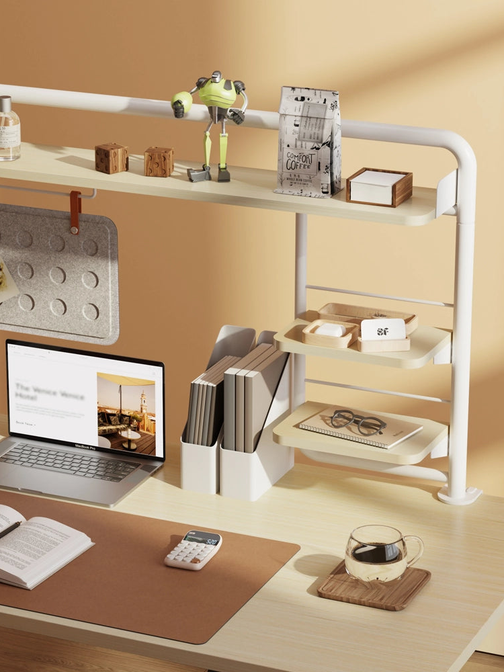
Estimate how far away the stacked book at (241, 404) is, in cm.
426.1
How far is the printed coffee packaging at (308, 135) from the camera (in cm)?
399.7
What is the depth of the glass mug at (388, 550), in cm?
368.9
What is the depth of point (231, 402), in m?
4.308
